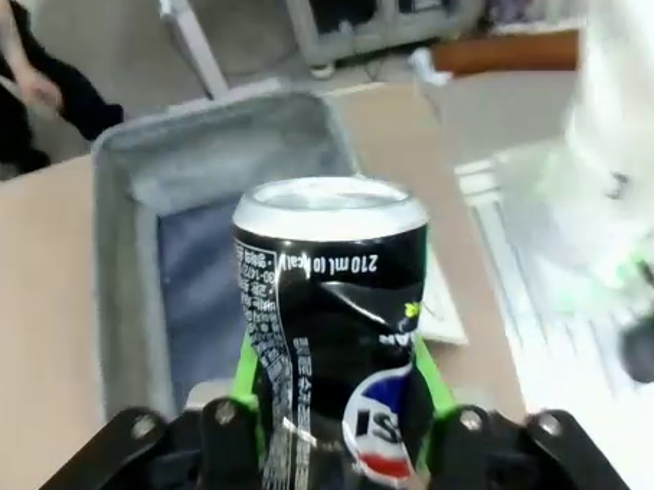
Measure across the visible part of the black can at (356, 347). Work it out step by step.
Real span: about 3.7 cm
Edges: (259, 356), (412, 342)
Apparent span = sqrt((412 - 259)^2 + (356 - 342)^2) = 154 px
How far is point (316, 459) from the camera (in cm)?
12.6
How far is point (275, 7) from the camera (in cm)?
187.0
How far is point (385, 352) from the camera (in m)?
0.121
